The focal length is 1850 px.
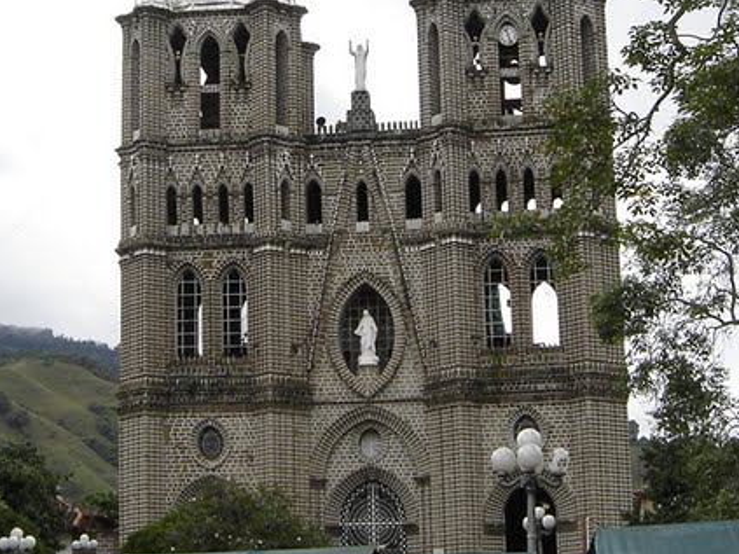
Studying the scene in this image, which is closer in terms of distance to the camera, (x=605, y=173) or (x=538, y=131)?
(x=605, y=173)

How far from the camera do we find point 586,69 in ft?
175

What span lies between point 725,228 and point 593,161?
66.0 ft

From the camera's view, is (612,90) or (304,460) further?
(304,460)

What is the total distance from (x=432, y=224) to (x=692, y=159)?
33.3 metres

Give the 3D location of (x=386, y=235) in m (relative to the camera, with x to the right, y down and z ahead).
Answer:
(0.50, -1.22, 53.62)

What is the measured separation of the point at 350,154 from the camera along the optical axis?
5430 cm

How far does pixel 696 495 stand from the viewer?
38757mm

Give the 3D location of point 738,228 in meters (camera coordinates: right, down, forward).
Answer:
(7.26, -0.97, 36.80)

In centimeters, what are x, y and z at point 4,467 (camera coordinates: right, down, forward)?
(-1355, 707, 6848)

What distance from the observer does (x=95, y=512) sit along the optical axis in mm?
75496

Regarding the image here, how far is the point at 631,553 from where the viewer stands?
16.2 m

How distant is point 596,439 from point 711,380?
521 inches

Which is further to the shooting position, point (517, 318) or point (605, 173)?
point (517, 318)

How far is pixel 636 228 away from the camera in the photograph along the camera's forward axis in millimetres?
18088

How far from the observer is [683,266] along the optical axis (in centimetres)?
3372

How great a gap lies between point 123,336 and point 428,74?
38.4 ft

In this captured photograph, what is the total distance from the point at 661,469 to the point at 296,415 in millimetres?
11024

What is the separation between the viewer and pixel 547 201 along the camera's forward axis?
5165 cm

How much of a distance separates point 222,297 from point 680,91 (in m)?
36.8

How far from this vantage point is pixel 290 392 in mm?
51573
